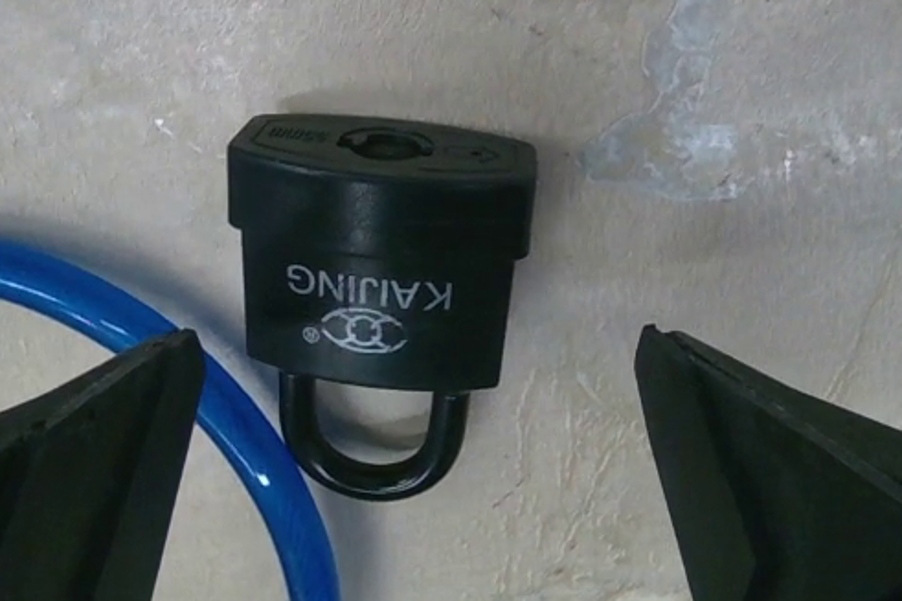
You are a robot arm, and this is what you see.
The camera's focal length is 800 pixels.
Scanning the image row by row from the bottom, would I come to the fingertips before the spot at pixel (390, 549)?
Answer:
No.
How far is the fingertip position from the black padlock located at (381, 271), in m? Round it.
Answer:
The gap between the jaw tips and the black padlock located at (381, 271) is about 0.02 m.
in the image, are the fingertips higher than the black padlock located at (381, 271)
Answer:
No.
